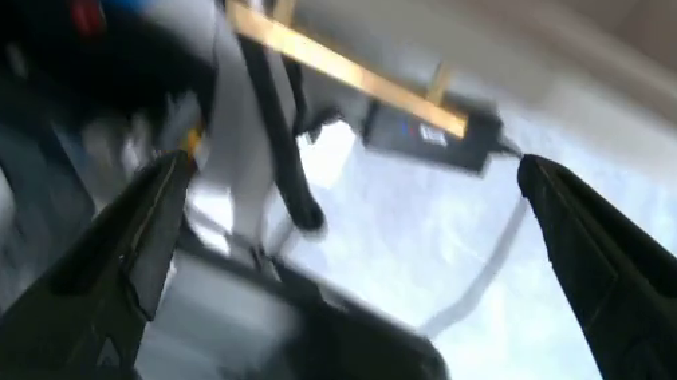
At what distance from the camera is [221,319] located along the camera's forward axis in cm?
31.6

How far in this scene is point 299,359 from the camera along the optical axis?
32.3cm

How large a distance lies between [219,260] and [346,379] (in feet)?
0.411

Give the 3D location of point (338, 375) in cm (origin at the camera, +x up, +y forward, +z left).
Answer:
(-13.4, 32.0, 0.0)

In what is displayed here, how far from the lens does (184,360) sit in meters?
0.330

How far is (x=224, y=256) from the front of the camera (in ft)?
1.023

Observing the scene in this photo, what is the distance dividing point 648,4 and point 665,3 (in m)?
0.015

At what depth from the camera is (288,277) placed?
0.330 metres

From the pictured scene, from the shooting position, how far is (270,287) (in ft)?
1.033

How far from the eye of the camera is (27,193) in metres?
0.293

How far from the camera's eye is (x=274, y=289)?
0.315 m

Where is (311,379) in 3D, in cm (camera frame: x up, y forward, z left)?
(-13.8, 32.2, 2.0)

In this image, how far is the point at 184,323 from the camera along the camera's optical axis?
1.040ft

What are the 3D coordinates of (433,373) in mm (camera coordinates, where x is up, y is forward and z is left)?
(-139, 337, -72)
